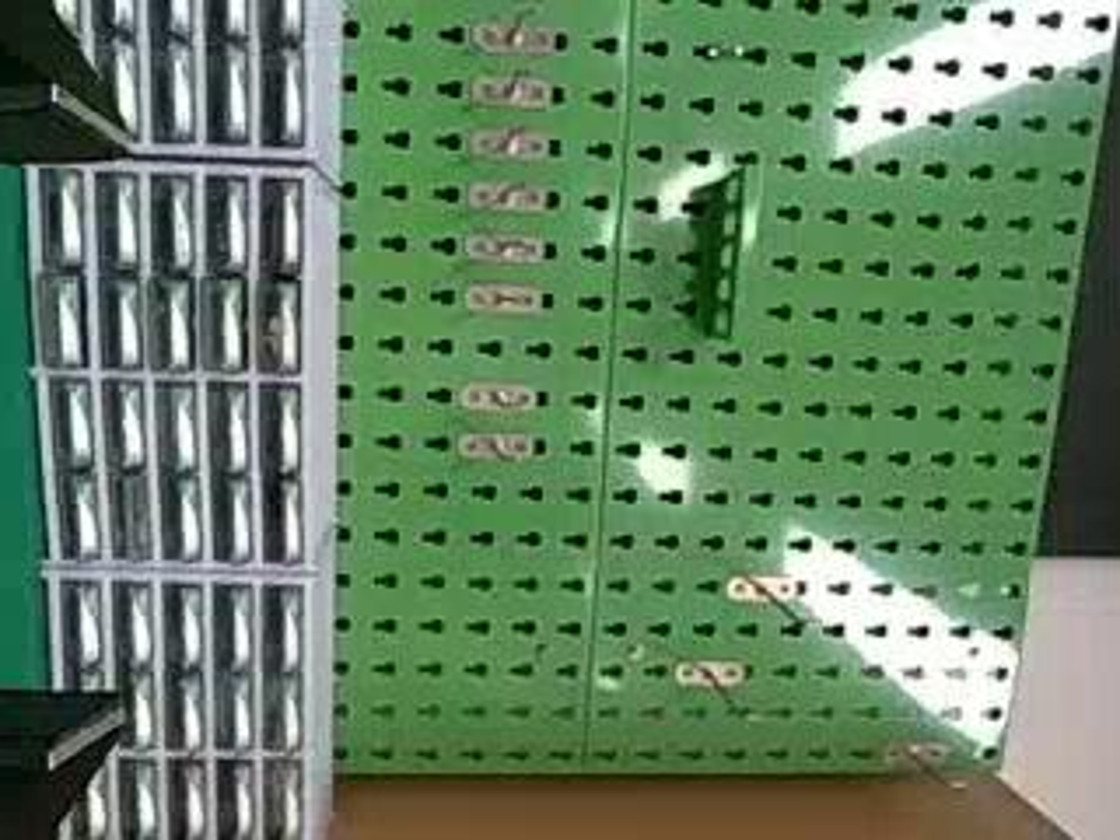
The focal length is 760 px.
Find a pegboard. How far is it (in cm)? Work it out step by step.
Pixel: (715, 208)
Endpoints: (344, 386), (1058, 386)
Size in the image = 1058 - 344 = 714 px
Real size ≈ 75.9 cm
Distance from the camera = focal length * real size / size in the image = 760 * 75.9 / 714 = 80.8 cm
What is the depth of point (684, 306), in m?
0.773
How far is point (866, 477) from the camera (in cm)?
81.1
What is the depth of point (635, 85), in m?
0.736
